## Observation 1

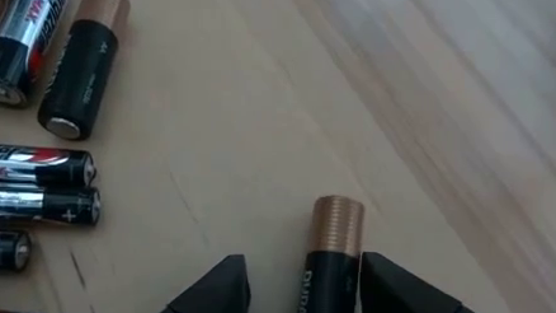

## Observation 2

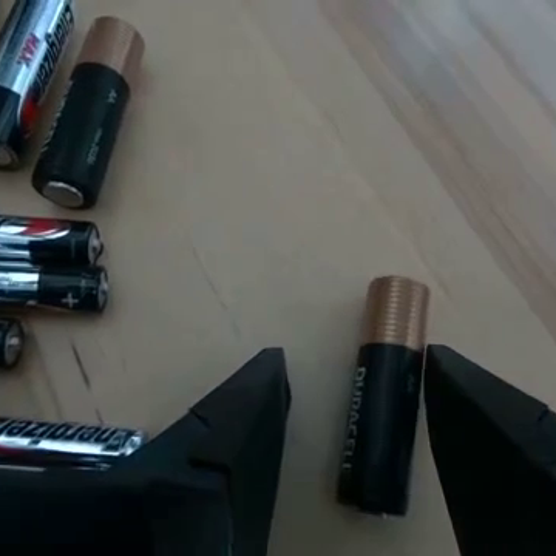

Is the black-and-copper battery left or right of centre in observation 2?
left
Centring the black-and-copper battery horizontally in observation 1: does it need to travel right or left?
right
